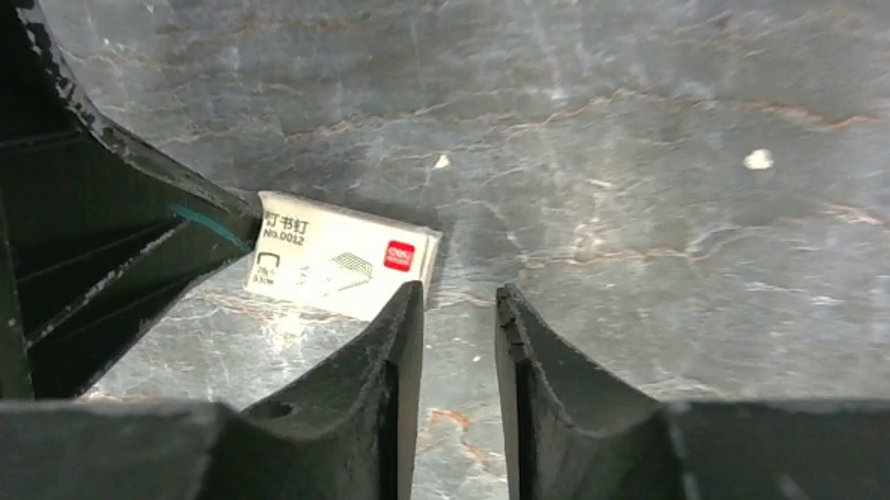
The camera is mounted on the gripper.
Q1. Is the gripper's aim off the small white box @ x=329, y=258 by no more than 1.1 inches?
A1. No.

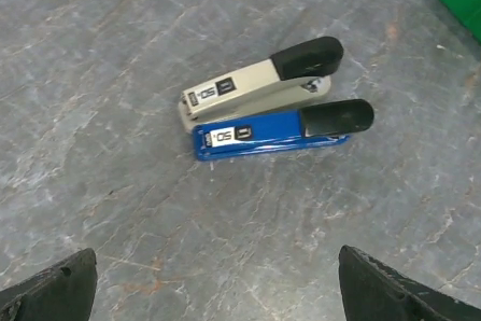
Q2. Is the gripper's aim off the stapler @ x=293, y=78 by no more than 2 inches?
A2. No.

